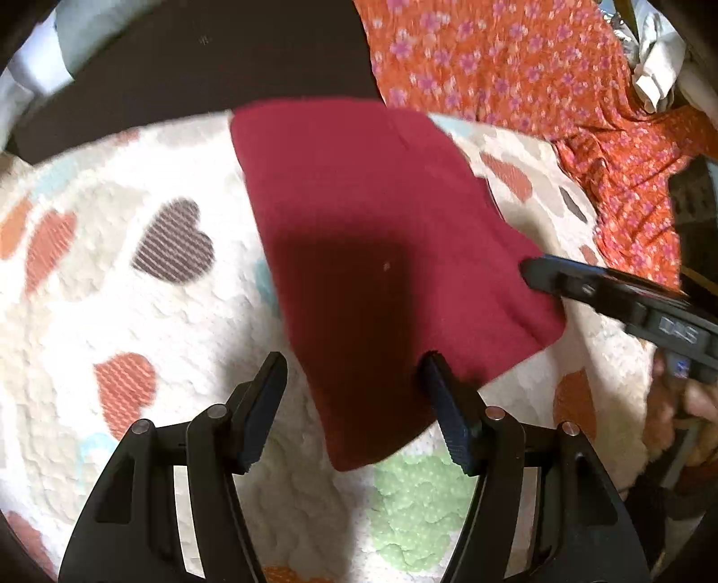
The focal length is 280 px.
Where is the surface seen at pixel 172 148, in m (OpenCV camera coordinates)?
(-0.192, -0.154, 0.216)

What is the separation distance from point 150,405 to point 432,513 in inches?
7.64

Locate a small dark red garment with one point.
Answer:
[382,251]

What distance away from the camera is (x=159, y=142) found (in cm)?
21.7

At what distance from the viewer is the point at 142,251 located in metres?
0.17

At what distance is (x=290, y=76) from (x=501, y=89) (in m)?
0.35

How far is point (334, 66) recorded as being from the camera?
0.896 ft

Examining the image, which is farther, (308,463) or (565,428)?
(308,463)

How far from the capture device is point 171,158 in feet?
0.69

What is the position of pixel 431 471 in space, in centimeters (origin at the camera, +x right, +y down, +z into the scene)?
(4.9, 11.3, 14.6)

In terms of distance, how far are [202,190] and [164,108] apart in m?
0.20

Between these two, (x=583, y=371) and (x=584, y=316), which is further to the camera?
(x=584, y=316)

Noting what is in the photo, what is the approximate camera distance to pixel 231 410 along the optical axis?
7.5cm

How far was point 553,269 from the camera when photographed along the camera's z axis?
131 millimetres

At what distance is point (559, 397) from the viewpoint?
0.633 feet

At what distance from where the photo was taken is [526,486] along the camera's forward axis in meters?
0.15

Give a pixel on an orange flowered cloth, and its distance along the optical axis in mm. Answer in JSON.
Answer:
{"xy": [539, 90], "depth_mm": 321}

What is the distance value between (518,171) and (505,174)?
0.05 metres

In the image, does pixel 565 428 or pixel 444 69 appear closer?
pixel 565 428
